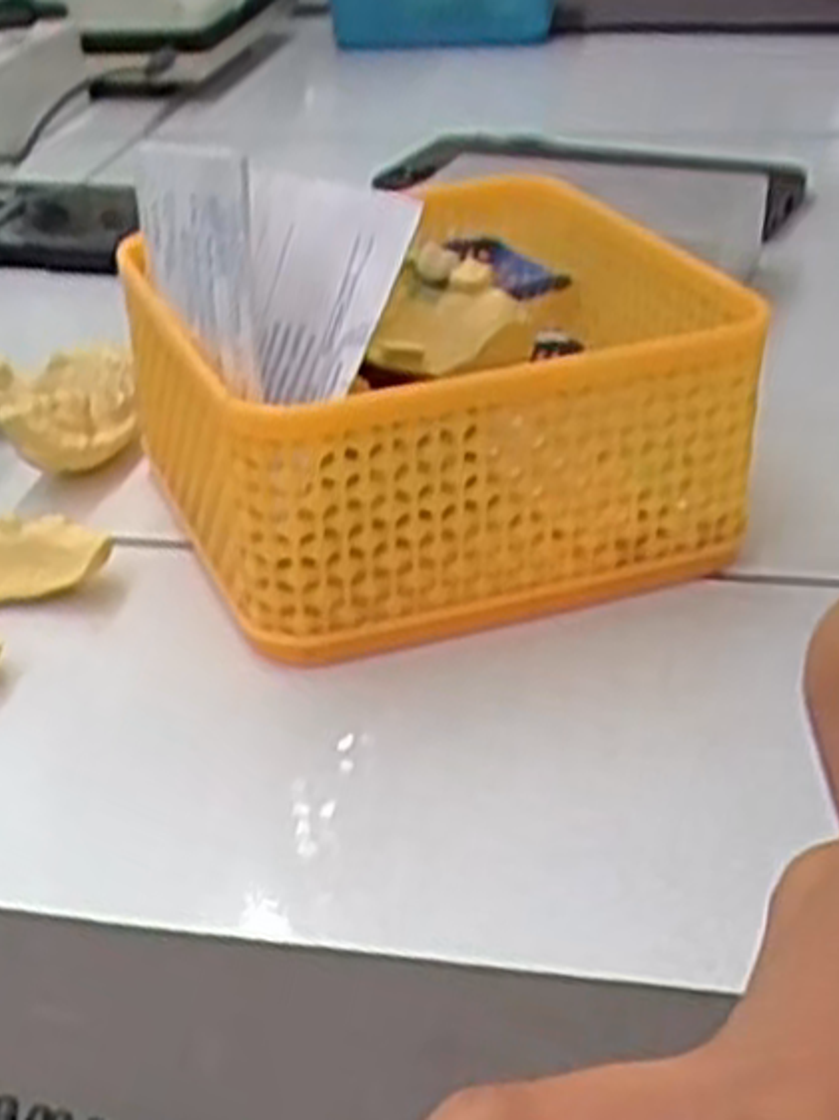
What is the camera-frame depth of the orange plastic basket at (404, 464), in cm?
39.5
